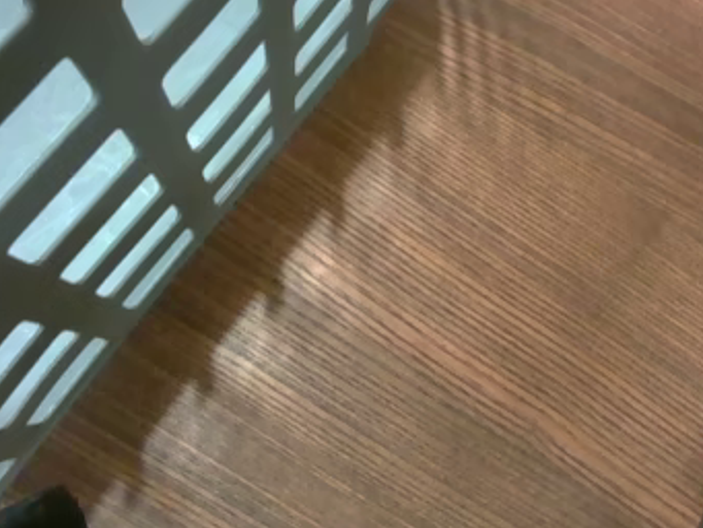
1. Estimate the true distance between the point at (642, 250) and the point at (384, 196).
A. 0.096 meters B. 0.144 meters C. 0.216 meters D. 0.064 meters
A
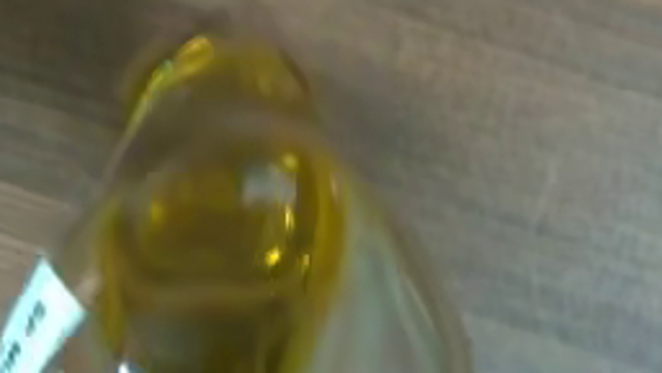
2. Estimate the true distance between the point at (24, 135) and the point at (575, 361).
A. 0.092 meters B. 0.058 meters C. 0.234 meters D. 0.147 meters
D
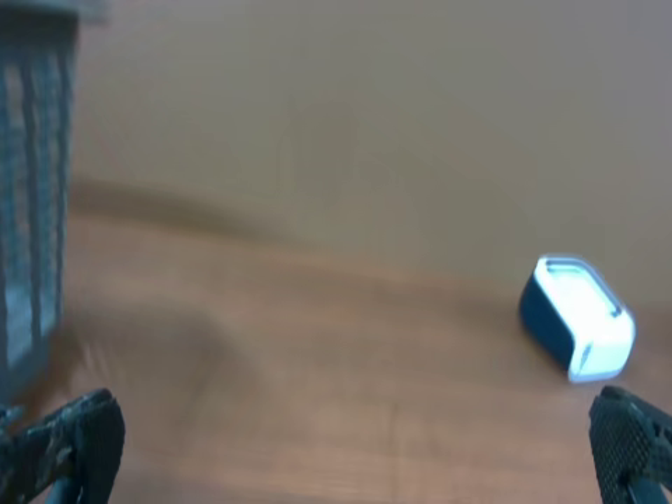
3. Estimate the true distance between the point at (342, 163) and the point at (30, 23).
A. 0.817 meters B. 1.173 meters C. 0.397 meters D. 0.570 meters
C
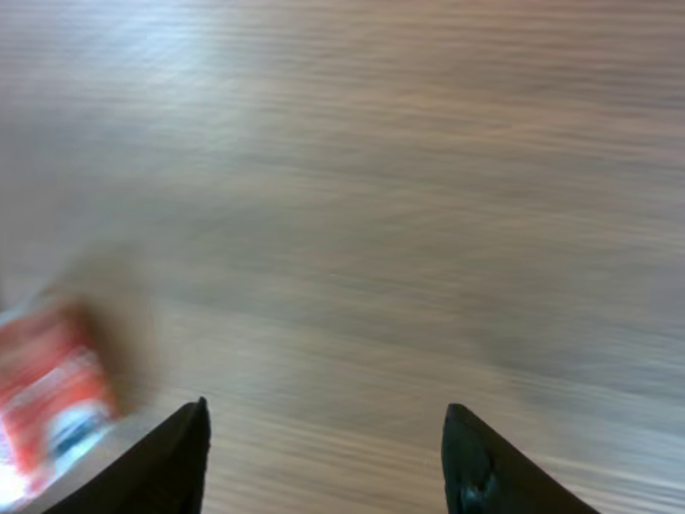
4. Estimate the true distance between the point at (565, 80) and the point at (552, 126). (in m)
0.014 meters.
